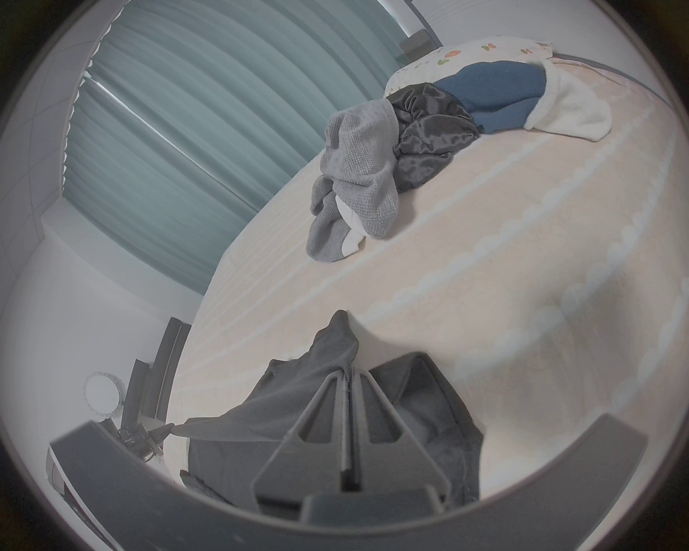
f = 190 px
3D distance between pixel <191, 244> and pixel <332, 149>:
221.5 cm.
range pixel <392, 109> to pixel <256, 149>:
136.1 cm.
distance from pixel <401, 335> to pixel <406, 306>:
2.7 cm.
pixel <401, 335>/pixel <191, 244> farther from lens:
Pixel <191, 244>.
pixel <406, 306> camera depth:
16.0 cm.
